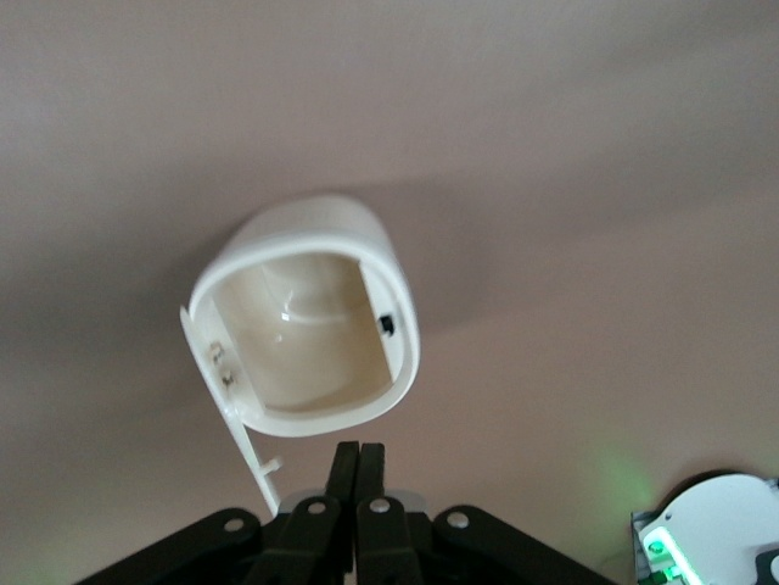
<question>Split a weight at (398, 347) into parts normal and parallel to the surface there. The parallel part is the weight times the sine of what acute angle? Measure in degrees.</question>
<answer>7</answer>
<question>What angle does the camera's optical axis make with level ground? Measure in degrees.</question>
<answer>64</answer>
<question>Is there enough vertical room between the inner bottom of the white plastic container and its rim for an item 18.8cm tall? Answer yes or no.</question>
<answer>No</answer>
